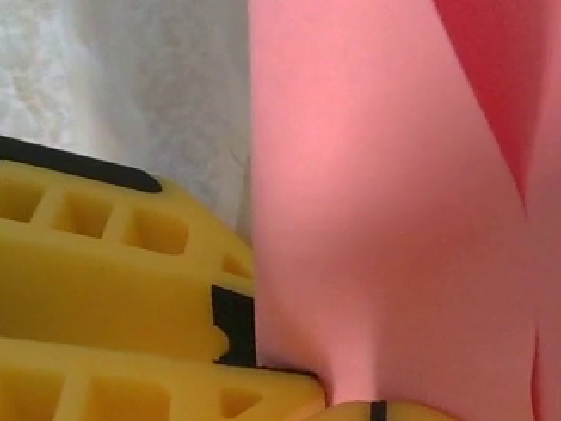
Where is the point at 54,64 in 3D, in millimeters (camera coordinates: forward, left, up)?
(210, 66, 44)

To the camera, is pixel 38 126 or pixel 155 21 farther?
pixel 38 126

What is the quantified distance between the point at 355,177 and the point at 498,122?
0.021 meters

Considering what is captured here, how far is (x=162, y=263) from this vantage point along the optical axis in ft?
0.359

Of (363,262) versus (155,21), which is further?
(155,21)

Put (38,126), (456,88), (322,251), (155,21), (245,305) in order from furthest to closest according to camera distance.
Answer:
(38,126) → (155,21) → (245,305) → (322,251) → (456,88)

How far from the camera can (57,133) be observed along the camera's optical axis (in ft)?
0.753

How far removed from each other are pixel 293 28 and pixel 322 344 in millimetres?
44

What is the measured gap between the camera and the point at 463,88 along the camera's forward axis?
64 millimetres

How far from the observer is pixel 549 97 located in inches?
2.23

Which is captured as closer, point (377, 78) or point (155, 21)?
point (377, 78)

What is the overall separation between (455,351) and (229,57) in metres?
0.061

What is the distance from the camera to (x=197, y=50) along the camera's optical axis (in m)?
0.122

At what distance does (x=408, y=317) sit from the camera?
83 mm

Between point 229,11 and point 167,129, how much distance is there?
0.139 feet

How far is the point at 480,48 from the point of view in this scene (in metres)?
0.062

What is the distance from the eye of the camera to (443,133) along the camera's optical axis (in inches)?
2.69

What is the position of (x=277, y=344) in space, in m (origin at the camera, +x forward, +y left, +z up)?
(0.106, 0.000, -0.021)

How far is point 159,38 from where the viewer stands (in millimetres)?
136

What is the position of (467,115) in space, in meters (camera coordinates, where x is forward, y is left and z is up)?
(0.065, -0.019, 0.009)

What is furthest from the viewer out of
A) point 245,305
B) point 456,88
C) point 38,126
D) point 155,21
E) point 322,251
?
point 38,126

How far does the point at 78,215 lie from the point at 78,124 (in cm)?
9.2

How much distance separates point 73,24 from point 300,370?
0.120 meters
